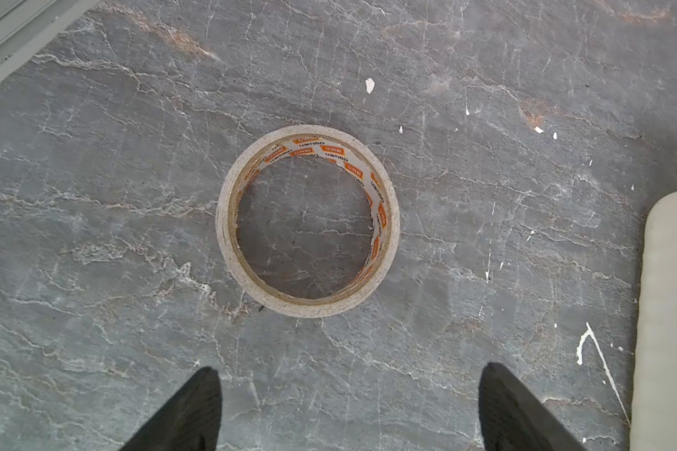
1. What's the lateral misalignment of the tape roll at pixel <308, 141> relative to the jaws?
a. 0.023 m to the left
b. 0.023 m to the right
a
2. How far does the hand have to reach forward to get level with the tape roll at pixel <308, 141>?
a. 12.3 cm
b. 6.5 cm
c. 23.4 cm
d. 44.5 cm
a
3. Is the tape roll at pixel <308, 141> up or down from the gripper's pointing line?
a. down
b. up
b
